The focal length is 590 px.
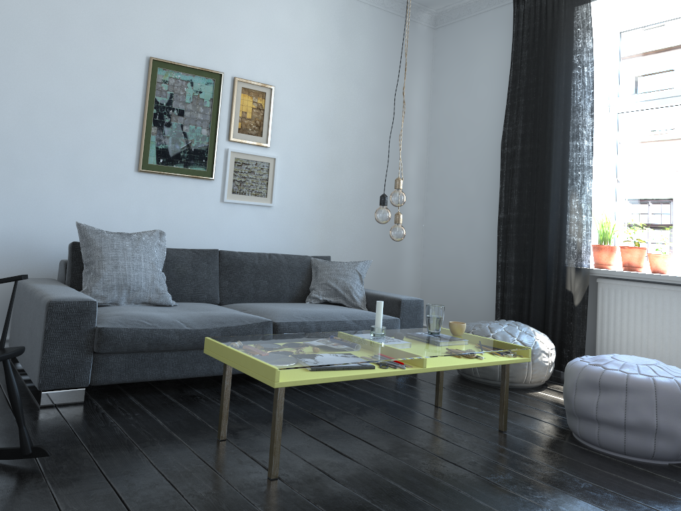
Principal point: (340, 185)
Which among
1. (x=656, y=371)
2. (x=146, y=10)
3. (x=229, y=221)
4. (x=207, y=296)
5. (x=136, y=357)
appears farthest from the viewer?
(x=229, y=221)

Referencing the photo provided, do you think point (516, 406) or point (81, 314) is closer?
point (81, 314)

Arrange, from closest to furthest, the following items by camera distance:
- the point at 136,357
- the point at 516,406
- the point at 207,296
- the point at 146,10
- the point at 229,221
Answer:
1. the point at 136,357
2. the point at 516,406
3. the point at 207,296
4. the point at 146,10
5. the point at 229,221

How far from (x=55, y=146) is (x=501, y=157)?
3309 mm

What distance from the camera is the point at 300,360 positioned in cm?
900

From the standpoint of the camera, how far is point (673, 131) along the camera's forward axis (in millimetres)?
4316

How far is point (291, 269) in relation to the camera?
4.27 m

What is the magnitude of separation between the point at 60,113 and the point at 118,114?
362 millimetres

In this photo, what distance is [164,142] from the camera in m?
4.17

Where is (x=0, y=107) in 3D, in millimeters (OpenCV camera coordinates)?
(-2075, -478, 3579)

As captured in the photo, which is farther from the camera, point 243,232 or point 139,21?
point 243,232

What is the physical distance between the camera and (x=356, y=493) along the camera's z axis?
198 centimetres

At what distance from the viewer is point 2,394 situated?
9.14ft

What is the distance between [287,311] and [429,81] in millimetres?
3056

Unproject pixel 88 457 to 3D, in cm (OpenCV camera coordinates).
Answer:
(-91, 98, 212)

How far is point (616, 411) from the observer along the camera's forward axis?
8.29ft

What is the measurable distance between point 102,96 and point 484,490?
3271mm

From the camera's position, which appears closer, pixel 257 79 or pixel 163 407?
pixel 163 407

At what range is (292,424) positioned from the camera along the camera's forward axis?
2.66 metres

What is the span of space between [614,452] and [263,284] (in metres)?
2.37

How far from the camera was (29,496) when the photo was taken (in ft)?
5.90

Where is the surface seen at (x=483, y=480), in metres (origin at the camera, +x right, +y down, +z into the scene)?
(0.53, 1.09, 2.17)

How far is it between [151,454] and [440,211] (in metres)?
3.74
